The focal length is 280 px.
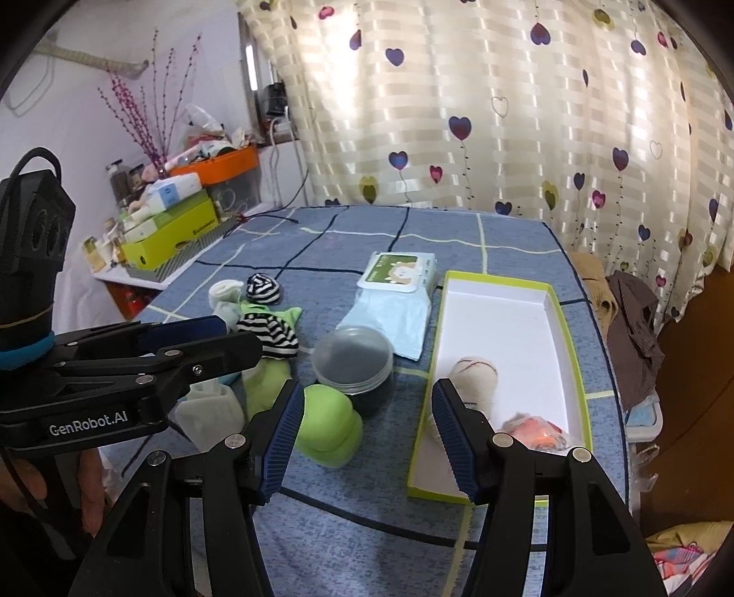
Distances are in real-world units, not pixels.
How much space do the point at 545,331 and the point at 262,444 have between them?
347mm

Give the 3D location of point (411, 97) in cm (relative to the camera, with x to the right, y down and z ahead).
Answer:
(10.8, -50.9, 52.2)

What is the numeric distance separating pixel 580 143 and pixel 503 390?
0.612 meters

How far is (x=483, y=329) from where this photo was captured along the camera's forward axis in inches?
12.70

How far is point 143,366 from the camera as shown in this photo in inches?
3.26

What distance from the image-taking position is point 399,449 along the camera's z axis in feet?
0.737

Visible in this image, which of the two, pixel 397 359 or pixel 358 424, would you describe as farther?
pixel 397 359

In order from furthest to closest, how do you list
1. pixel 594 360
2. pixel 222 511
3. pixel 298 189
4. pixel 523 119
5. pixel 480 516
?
pixel 298 189, pixel 523 119, pixel 594 360, pixel 480 516, pixel 222 511

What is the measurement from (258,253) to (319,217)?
0.193 meters

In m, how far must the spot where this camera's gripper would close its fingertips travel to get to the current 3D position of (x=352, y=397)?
0.100

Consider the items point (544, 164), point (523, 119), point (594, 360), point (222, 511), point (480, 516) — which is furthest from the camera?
point (544, 164)

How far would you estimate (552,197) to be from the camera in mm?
564

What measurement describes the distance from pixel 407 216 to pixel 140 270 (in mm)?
685

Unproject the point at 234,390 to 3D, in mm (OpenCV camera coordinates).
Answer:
(-150, 89, 288)

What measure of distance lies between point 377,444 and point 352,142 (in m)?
0.673

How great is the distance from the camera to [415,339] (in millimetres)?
269

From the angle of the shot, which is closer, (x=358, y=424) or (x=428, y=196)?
(x=358, y=424)

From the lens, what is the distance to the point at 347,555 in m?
0.154

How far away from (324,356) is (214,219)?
718 mm

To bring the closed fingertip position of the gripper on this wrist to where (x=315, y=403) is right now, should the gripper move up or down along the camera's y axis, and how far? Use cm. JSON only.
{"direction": "down", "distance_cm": 3.3}

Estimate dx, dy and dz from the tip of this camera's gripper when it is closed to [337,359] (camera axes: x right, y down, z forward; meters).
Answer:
(-0.025, 0.004, 0.111)

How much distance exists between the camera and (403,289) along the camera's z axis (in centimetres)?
28.0

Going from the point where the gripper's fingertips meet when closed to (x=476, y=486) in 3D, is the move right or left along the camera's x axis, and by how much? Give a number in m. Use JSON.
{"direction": "right", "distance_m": 0.029}

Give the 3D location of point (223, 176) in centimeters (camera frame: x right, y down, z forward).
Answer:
(-41.5, -39.3, 67.6)

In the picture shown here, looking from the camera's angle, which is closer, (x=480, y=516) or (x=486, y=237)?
(x=480, y=516)

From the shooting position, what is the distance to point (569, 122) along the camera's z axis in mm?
402

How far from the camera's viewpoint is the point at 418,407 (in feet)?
0.842
